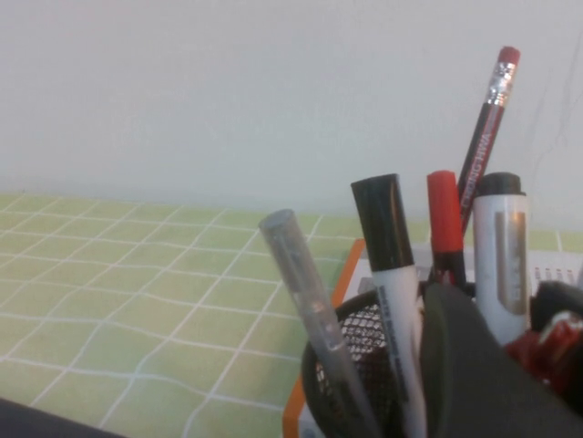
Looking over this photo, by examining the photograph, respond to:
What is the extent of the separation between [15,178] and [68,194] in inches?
2.64

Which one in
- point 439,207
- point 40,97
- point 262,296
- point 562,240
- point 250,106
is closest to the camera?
point 439,207

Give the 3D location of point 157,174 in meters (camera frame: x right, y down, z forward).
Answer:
(-0.129, -0.051, 0.559)

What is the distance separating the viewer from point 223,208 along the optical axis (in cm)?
54.9

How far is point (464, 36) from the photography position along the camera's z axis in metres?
0.411

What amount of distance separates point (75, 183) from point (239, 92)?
0.228 metres

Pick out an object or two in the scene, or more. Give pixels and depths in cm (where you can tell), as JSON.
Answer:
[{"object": "white marker", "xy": [500, 259], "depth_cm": 17.5}, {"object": "red pen", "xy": [548, 355]}, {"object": "red-capped marker", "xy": [444, 224], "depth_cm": 18.0}, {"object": "holder", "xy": [359, 341], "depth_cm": 19.0}, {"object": "grey pen", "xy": [305, 284], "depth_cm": 15.2}, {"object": "black-capped marker", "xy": [387, 241], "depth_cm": 15.8}]

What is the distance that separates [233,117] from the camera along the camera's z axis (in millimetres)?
501

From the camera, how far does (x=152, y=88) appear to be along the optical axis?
513 mm

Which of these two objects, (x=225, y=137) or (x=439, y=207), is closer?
(x=439, y=207)

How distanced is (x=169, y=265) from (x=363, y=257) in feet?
0.515

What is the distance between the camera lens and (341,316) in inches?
7.35

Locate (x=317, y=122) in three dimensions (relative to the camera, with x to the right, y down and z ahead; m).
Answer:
(0.029, -0.089, 0.478)

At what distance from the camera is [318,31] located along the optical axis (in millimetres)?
442

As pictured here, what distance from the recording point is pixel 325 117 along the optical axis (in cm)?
47.4

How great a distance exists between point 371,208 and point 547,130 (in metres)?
0.323

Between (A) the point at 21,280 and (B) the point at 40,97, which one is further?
(B) the point at 40,97

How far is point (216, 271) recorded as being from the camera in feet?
1.421
